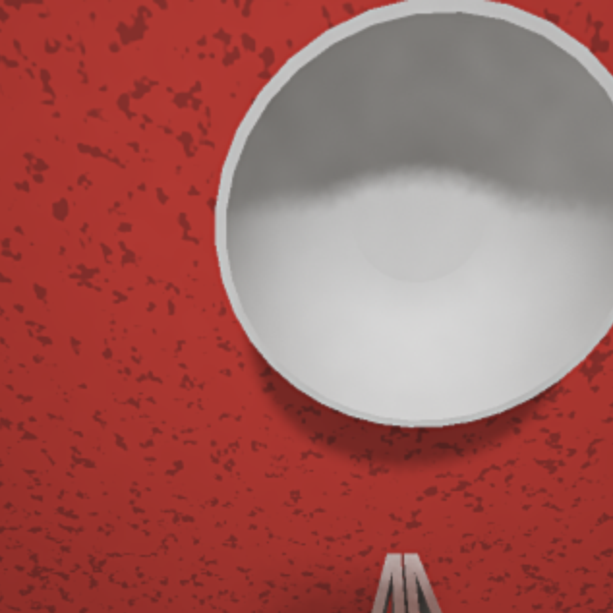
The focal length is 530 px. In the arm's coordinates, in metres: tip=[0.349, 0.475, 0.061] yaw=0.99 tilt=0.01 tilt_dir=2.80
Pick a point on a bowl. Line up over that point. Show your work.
Bowl: pixel (434, 211)
Going straight down, the gripper lands at: (392, 420)
Error right in the image ≈ 0.015 m
Error up in the image ≈ 0.063 m
Image right, in the arm's axes = (cos(yaw), sin(yaw)) = (cos(0.99), sin(0.99)) = (0.549, 0.836)
Image up, in the arm's axes = (-sin(yaw), cos(yaw)) = (-0.836, 0.549)
Move = error right × image right + error up × image up = 0.015 × (0.549, 0.836) + 0.063 × (-0.836, 0.549) = (-0.044, 0.047) m
Target = tip + move = (0.349, 0.475) + (-0.044, 0.047) = (0.305, 0.522) m
Distance to move = √((-0.044)² + 0.047²) = 0.064 m
Lined up before the move (within 0.02 m)? 0.064 ≥ 0.02, so no
